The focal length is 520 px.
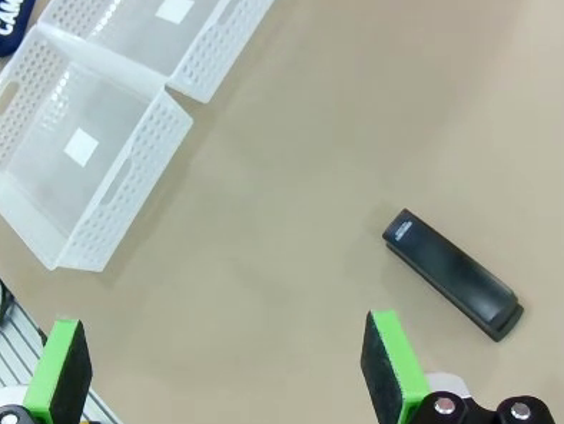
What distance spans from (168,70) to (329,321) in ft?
1.117

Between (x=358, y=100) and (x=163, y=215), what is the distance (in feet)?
0.734

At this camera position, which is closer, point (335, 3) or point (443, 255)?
point (443, 255)

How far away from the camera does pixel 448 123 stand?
1.393 feet

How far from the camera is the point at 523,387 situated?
1.127 feet

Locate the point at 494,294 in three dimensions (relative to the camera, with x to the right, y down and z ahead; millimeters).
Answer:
(147, 57, 336)

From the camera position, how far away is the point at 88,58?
58.4cm

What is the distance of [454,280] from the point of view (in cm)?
35.4

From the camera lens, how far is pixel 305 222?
0.454 metres

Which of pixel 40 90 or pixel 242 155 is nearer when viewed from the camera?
pixel 242 155

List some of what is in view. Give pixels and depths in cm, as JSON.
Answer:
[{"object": "stapler", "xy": [450, 275], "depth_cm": 35.7}]

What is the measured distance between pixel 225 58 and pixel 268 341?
28.7 cm

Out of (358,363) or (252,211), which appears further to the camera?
(252,211)

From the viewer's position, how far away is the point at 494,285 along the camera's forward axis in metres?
0.336

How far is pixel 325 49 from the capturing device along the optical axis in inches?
19.47

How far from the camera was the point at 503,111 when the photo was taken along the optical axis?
1.335ft

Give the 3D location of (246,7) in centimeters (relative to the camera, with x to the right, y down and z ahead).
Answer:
(-3.3, -21.0, 50.6)

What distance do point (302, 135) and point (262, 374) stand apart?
0.715ft
